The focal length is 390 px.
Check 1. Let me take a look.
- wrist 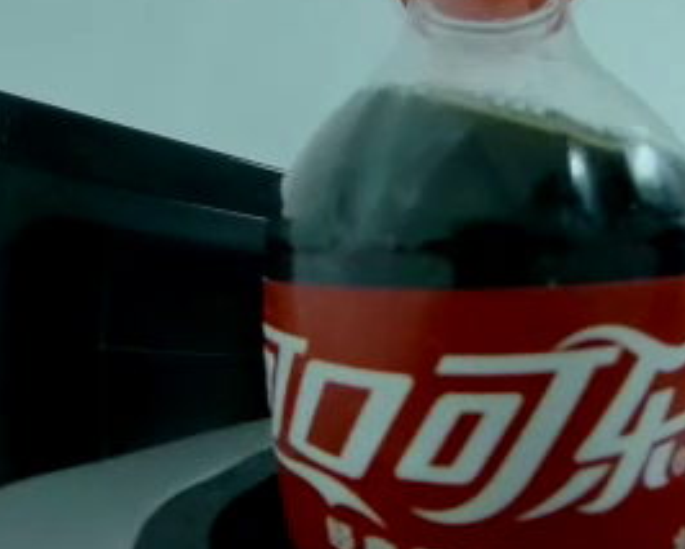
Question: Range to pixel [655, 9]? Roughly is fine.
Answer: 81 cm

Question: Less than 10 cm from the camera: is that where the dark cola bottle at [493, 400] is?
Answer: Yes

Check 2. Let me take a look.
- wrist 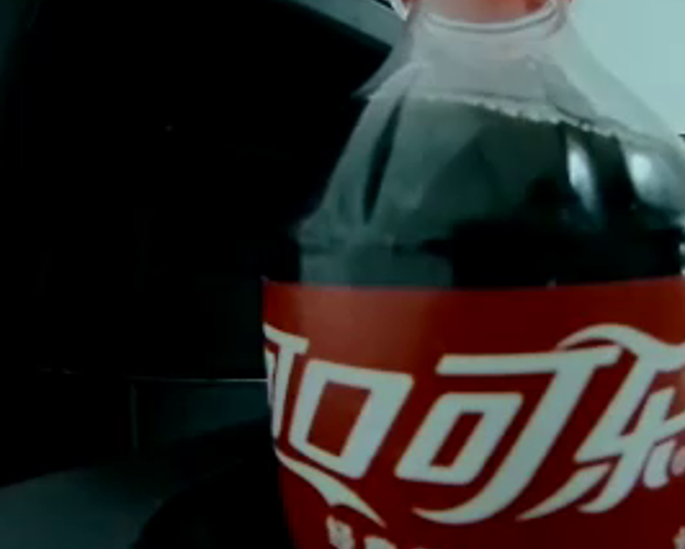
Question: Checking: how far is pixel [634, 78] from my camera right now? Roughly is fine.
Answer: 73 cm

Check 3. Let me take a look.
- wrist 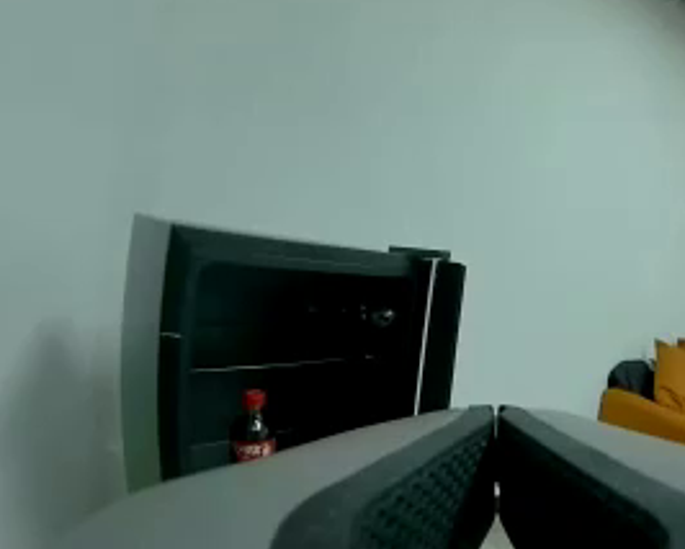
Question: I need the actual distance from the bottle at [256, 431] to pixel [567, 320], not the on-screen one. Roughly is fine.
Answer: 133 cm

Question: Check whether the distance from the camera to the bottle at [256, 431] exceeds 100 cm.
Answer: No

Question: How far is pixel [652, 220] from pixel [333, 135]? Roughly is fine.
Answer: 152 cm

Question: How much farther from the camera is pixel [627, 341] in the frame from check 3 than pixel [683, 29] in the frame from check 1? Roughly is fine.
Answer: 68 cm

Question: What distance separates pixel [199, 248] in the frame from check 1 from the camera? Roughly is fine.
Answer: 16 cm

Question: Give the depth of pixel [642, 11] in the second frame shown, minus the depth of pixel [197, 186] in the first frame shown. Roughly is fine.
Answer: 53 cm

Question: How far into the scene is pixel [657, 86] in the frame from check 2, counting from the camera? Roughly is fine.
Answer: 73 cm

